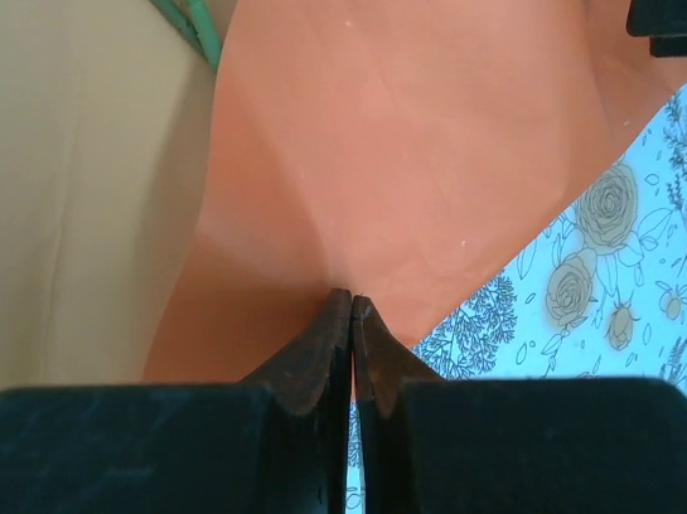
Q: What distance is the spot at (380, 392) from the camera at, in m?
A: 0.076 m from the camera.
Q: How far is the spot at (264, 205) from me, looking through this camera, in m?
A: The camera is 0.137 m from the spot at (264, 205).
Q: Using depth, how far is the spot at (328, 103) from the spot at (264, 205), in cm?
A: Roughly 3.6 cm in a straight line.
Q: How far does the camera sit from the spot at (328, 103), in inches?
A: 5.6 in, roughly.
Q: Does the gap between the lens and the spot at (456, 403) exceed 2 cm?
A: Yes
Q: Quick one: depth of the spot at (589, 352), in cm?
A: The depth is 21.2 cm.
